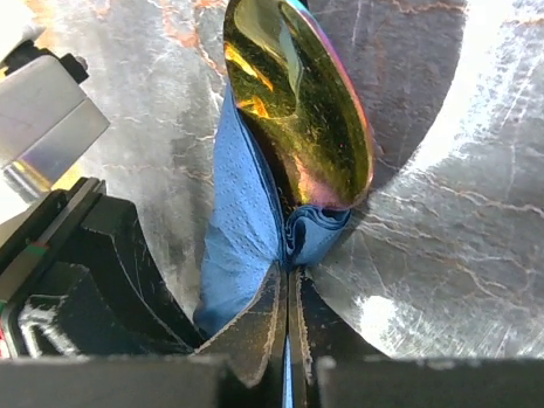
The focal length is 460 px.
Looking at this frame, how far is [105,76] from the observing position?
18.6cm

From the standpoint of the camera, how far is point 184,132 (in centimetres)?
16.4

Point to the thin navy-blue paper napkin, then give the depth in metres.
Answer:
(231,237), 0.148 metres

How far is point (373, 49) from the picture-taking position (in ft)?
0.32

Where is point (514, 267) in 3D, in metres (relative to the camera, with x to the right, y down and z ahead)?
(0.053, 0.014, 0.097)

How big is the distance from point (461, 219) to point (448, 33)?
0.132 feet

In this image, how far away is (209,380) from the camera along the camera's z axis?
3.3 cm

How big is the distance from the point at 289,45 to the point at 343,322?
0.06m

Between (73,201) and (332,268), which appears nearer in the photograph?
(332,268)

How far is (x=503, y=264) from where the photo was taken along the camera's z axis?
0.323 feet

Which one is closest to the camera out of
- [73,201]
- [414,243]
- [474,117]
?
[474,117]

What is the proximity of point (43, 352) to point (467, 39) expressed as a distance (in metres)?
0.14

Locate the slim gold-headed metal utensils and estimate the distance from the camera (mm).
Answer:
(298, 106), 108 mm

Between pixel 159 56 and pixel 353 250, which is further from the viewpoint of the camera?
pixel 159 56

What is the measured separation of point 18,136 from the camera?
103mm

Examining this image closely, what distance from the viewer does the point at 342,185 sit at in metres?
0.11

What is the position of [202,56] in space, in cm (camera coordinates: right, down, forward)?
(-2.1, -4.4, 13.9)

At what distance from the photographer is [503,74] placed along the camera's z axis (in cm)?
8.2

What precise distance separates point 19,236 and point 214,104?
0.243 feet
